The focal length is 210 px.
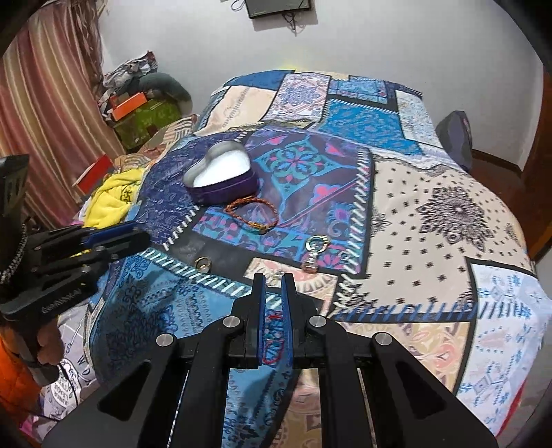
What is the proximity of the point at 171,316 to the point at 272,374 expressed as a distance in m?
0.108

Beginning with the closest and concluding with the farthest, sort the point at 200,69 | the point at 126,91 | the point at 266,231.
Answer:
the point at 266,231 → the point at 126,91 → the point at 200,69

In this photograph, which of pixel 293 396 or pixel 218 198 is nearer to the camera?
pixel 293 396

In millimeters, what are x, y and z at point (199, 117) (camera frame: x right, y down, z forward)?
(-222, -356, 598)

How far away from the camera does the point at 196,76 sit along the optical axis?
1304mm

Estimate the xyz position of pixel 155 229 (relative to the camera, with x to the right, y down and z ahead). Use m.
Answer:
(-0.151, 0.003, 0.257)

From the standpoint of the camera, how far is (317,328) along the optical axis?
0.075 metres

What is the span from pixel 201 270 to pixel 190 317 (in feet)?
0.174

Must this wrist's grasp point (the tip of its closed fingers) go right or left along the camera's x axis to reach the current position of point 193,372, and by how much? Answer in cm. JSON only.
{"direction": "left", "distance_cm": 2.5}

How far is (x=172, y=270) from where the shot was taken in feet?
0.697

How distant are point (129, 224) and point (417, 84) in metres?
1.611

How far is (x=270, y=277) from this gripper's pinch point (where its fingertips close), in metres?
0.071

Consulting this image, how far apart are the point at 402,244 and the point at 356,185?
94 mm

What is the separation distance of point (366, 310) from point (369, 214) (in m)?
0.118

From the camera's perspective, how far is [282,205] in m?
0.255

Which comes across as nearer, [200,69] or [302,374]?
[302,374]

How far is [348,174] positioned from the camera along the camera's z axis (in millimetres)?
246

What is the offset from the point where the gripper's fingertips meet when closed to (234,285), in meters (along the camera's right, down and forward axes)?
(-0.034, 0.019, 0.067)

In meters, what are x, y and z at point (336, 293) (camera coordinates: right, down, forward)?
(0.062, 0.059, 0.180)

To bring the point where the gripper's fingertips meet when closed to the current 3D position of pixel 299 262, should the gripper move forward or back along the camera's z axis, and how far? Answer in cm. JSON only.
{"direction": "forward", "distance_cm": 7.7}

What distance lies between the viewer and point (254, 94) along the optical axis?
60.9cm

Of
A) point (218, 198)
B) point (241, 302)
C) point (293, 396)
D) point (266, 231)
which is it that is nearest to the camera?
point (241, 302)

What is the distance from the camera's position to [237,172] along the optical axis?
26.0 cm

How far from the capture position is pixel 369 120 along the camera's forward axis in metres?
0.485

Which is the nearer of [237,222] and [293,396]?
[293,396]

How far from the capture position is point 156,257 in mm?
224

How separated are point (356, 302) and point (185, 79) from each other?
189.4 centimetres
